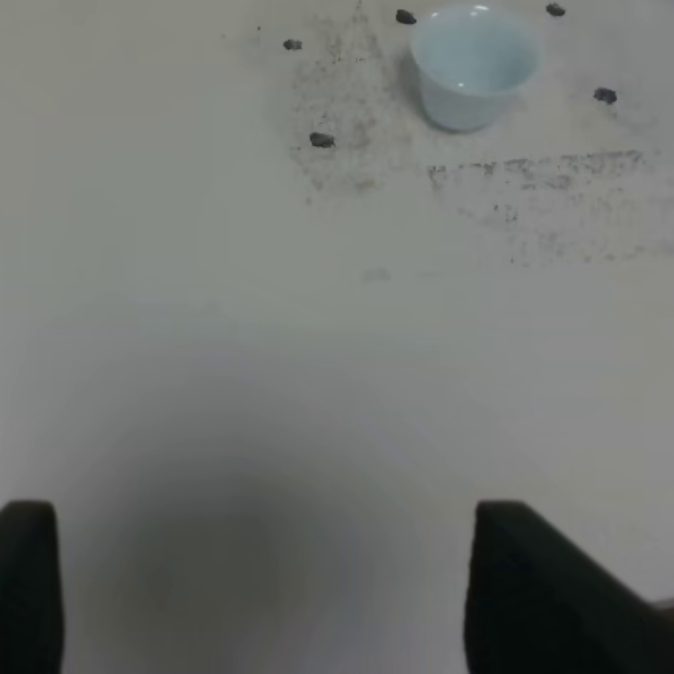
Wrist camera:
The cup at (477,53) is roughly 5.2 centimetres across.
